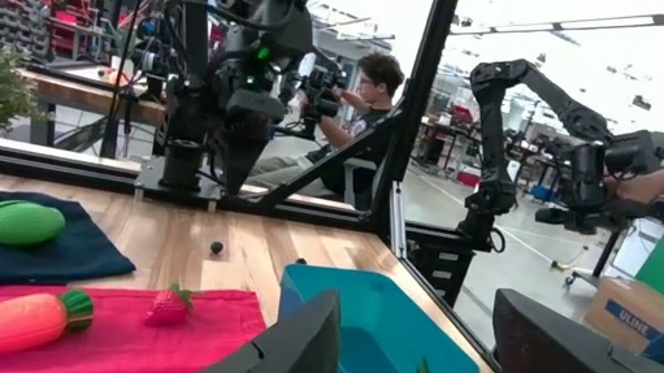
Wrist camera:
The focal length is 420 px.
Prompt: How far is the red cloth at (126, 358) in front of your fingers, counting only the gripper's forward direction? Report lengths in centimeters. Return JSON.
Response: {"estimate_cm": 18.0}

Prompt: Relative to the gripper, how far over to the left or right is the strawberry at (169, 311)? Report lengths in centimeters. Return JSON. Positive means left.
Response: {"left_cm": 21.2}

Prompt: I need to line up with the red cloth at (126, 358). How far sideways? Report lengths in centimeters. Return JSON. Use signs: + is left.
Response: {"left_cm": 21.6}

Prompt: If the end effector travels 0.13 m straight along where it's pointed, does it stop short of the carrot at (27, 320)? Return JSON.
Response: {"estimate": true}

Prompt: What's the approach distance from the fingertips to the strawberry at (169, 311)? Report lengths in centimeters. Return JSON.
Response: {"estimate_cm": 24.3}

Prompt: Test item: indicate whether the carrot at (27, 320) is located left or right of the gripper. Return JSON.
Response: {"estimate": "left"}

